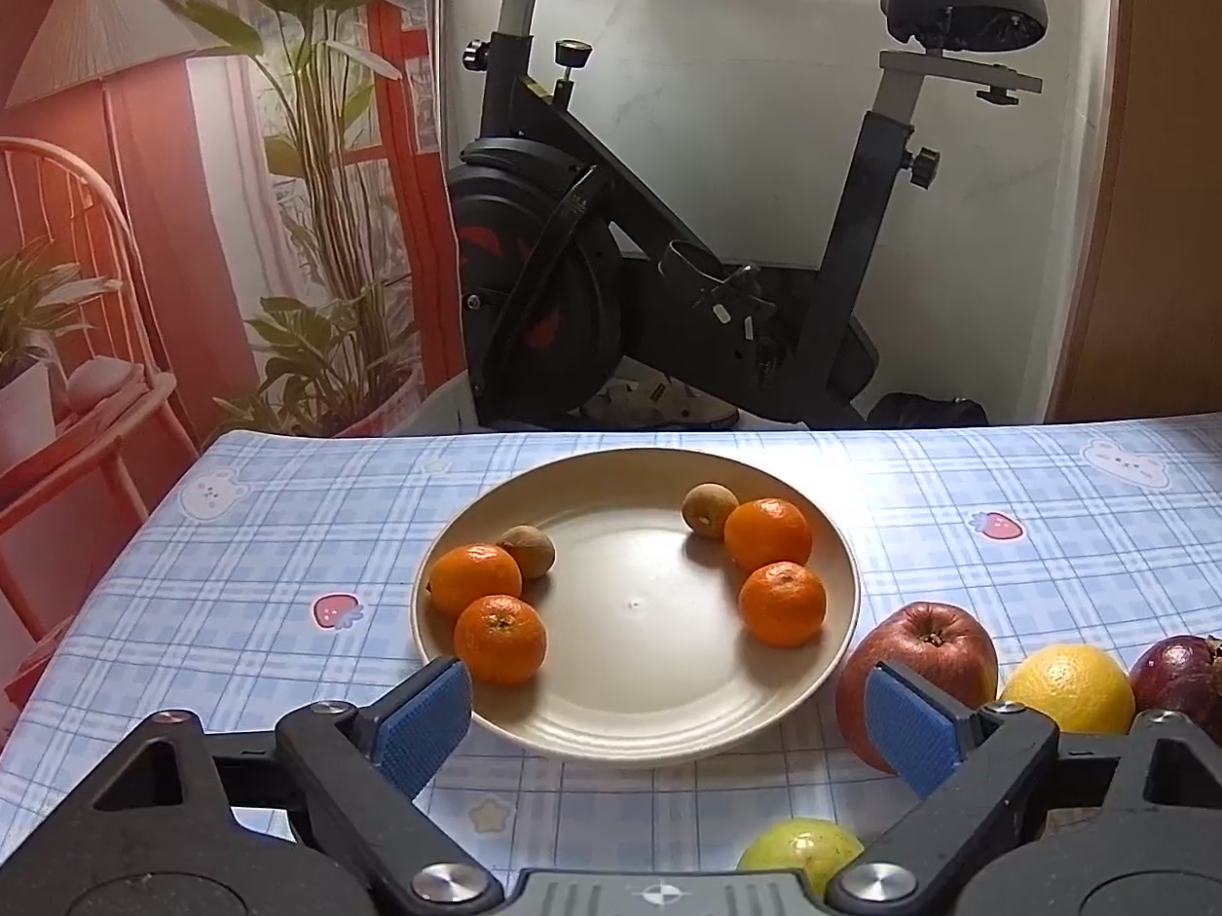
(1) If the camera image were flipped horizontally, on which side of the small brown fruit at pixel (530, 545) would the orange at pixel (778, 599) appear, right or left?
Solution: left
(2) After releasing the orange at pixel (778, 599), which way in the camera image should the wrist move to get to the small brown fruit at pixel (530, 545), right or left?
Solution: left
